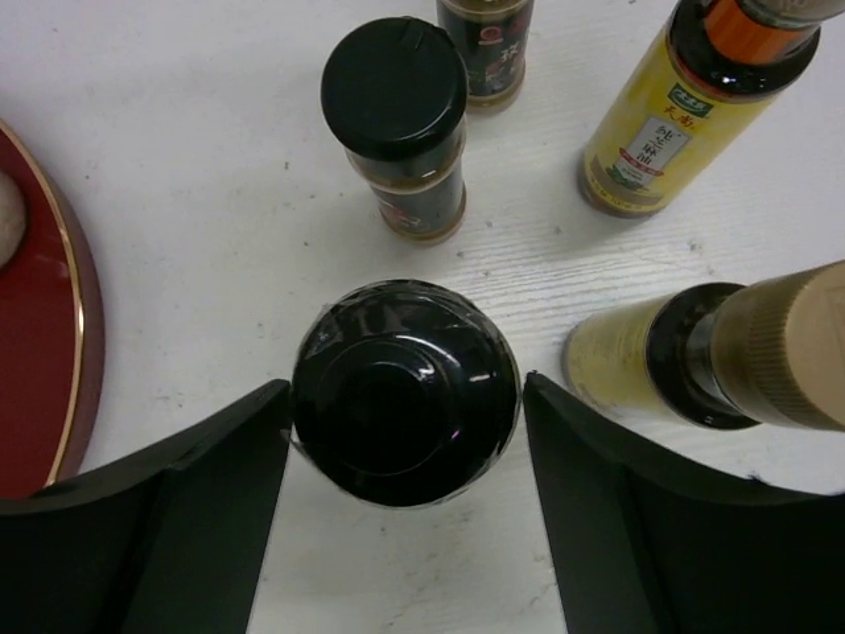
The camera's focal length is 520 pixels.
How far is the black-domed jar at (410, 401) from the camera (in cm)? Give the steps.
Real size ≈ 5.5 cm
Edges: (323, 314), (482, 472)
Apparent size = √((482 - 323)² + (472 - 314)²) = 224 px
Distance from the camera = focal length · real size / apparent size = 520 · 5.5 / 224 = 12.8 cm
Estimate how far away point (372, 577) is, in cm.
22.7
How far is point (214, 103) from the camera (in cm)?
25.6
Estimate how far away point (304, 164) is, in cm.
24.9
